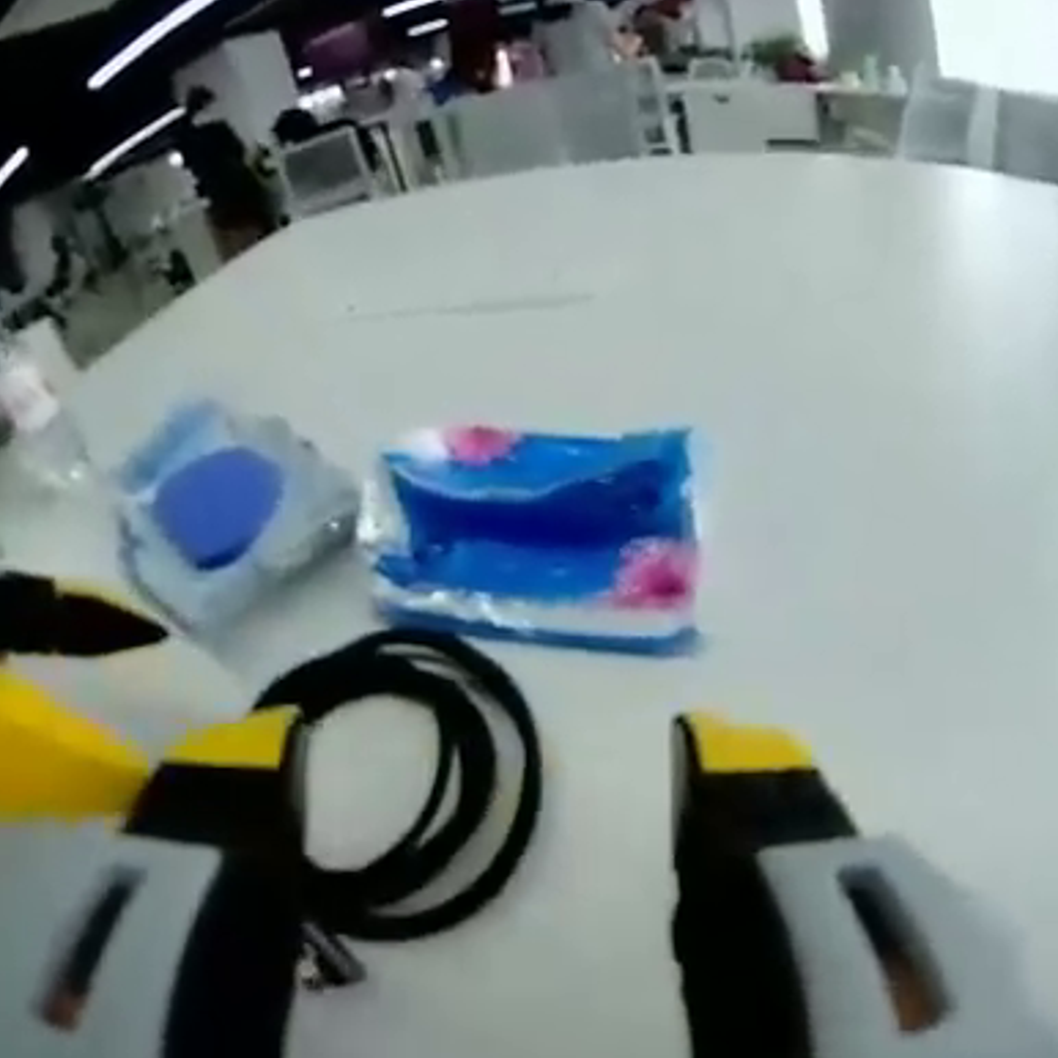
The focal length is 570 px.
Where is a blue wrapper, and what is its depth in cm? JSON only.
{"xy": [500, 535], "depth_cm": 22.7}
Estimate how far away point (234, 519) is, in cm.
28.2
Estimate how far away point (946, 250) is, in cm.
36.3
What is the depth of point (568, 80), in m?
1.06
